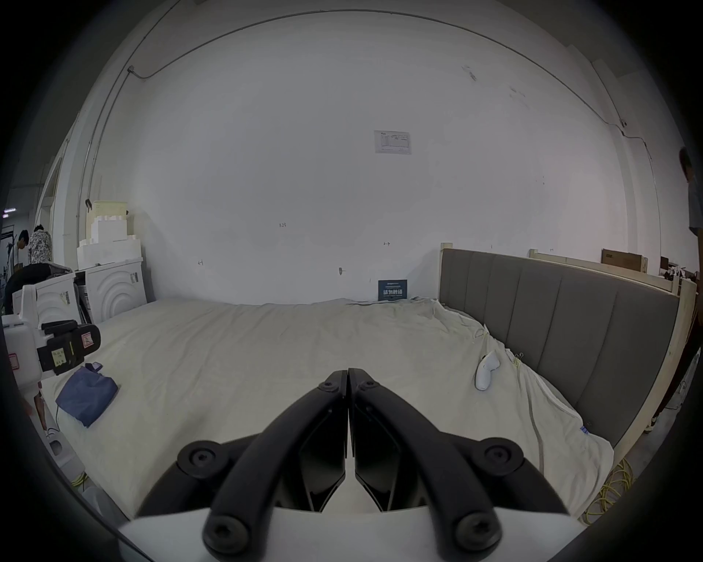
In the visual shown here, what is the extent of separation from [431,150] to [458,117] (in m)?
0.38

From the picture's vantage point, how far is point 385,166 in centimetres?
109.8

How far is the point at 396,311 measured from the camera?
38.10 inches

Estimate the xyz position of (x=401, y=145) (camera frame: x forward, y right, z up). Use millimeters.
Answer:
(1067, 300, 825)

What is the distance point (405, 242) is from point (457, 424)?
1.02m

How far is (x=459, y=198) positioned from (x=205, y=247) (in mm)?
1695

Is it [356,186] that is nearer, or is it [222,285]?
[356,186]

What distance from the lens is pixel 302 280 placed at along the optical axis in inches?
48.07

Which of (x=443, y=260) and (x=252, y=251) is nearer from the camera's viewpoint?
(x=443, y=260)

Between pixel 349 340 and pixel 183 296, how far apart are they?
4.492ft

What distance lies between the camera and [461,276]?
2.852 ft

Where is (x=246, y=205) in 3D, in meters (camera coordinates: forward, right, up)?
(1.130, -0.654, 0.474)

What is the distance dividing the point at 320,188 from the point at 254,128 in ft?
2.13

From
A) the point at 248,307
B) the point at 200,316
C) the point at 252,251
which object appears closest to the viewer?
the point at 200,316

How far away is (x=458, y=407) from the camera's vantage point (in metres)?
0.35

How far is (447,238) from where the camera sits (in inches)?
46.53

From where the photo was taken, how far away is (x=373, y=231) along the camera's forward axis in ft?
3.86

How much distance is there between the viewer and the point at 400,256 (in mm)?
1203

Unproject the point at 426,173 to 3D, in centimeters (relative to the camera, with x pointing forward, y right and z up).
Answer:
(110.3, 45.3, 65.4)

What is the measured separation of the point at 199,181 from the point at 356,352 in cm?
148.0

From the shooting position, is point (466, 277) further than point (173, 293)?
No

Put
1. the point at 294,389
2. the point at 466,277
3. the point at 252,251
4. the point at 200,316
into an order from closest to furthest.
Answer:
the point at 294,389, the point at 466,277, the point at 200,316, the point at 252,251

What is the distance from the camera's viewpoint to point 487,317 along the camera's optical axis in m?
0.64
